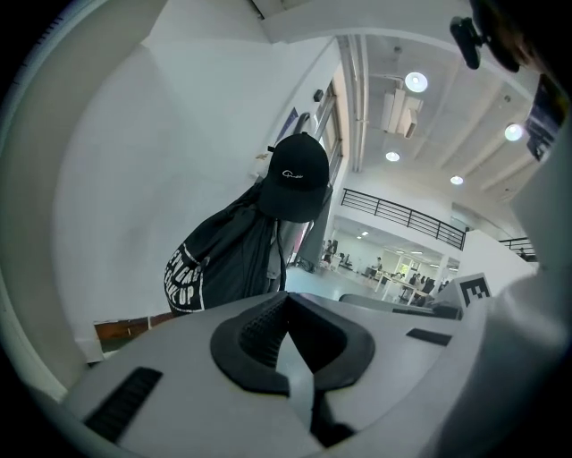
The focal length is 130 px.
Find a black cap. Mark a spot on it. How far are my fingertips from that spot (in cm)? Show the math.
Where the fingertips would meet: at (295, 289), depth ≈ 11.0 cm
Black cap: at (295, 185), depth ≈ 30.8 cm
Ahead = object depth - fingertip depth = 30.8 - 11.0 = 19.8 cm
Right of the fingertips ≈ 1.2 cm
Down from the fingertips ≈ -15.3 cm
Straight-line distance = sqrt(ahead^2 + right^2 + down^2) = sqrt(19.8^2 + 1.2^2 + (-15.3)^2) = 25.1 cm
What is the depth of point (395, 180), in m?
4.870
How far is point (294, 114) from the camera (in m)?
1.145
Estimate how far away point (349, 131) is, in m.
3.545
